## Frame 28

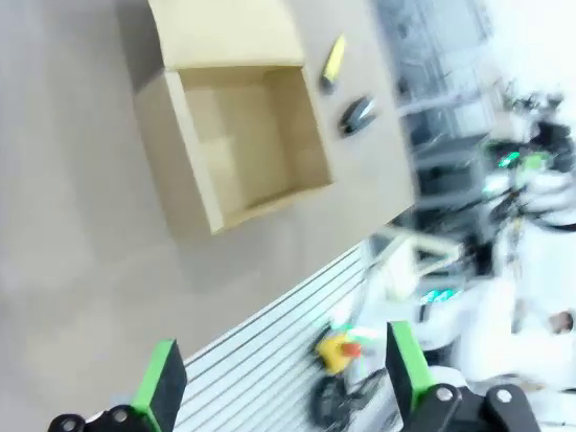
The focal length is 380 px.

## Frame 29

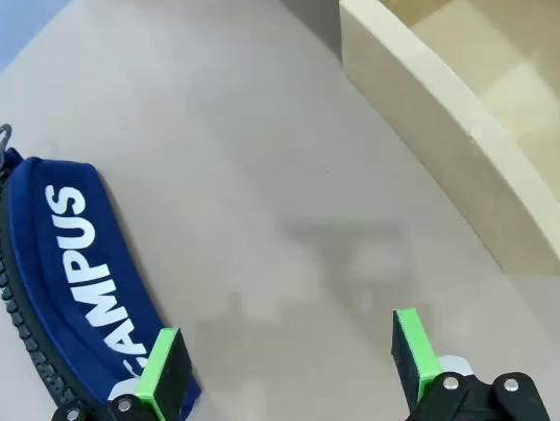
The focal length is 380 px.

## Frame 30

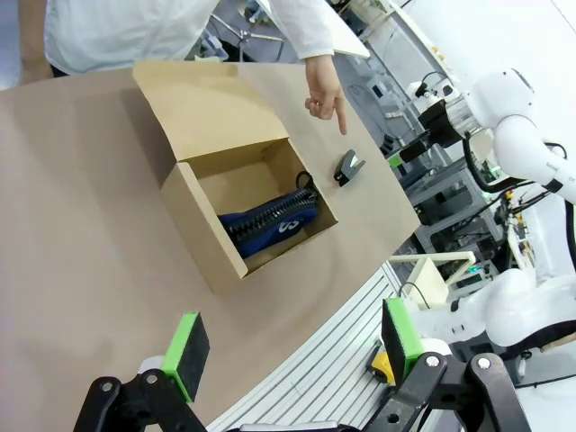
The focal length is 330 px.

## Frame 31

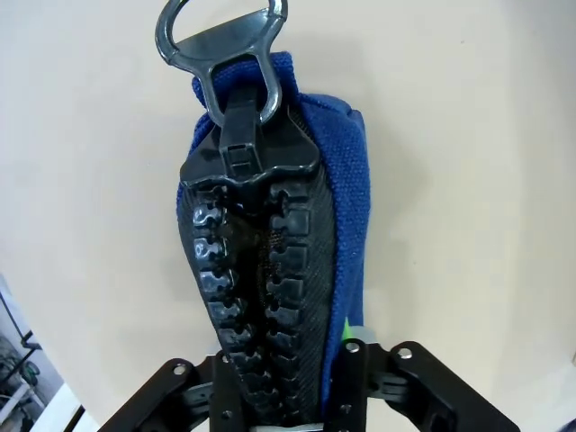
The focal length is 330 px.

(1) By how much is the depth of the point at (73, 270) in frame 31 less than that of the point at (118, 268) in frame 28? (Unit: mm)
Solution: 209
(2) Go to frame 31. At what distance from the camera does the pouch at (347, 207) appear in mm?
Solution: 76
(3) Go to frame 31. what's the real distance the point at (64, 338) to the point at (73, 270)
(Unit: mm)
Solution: 75
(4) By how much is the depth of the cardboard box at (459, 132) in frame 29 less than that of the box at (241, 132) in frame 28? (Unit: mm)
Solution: 376
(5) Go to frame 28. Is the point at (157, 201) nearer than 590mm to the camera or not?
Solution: yes
